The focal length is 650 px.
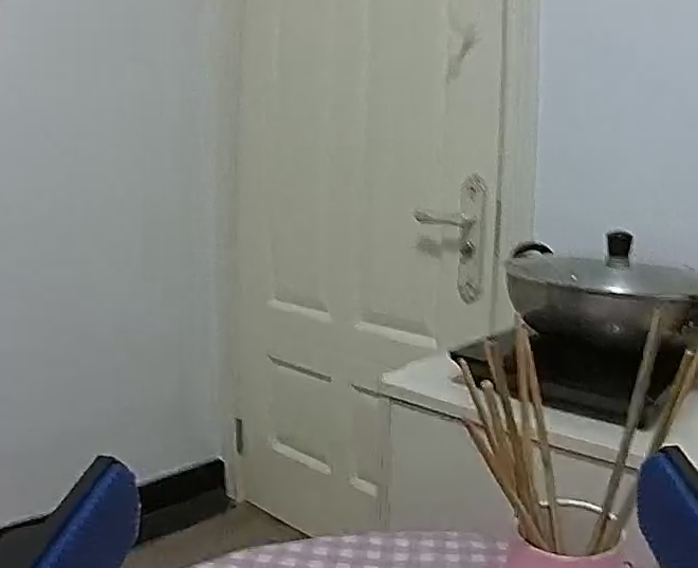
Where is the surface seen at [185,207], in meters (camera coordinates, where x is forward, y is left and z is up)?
(1.794, 0.459, 0.213)

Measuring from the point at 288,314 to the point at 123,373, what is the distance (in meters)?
0.494

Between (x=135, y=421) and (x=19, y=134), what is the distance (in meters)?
0.847

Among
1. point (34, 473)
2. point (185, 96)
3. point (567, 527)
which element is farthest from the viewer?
point (185, 96)

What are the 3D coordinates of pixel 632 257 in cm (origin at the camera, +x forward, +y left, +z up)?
(106.1, -49.1, 4.6)

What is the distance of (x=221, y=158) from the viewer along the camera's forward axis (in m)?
1.805

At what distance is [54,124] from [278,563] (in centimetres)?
132.0

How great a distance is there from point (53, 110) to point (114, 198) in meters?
0.288

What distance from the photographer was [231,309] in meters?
1.874

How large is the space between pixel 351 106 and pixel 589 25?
0.598 m

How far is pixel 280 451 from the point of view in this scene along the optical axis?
1800 millimetres

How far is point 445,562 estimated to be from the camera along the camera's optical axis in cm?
54.4

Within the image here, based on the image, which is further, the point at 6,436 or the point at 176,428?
the point at 176,428

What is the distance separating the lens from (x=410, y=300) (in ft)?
4.675

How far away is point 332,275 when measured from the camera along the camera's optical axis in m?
1.580

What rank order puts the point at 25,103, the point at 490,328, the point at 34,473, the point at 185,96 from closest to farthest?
the point at 490,328 < the point at 25,103 < the point at 34,473 < the point at 185,96

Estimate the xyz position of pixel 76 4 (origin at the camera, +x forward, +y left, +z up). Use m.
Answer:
(1.461, 0.703, 0.705)

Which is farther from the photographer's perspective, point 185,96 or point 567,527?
point 185,96

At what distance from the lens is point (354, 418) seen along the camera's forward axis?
1.591 m

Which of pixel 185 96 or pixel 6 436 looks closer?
pixel 6 436

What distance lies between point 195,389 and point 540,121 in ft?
4.157

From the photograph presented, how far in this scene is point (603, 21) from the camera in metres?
1.040

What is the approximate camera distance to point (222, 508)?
1.913 m
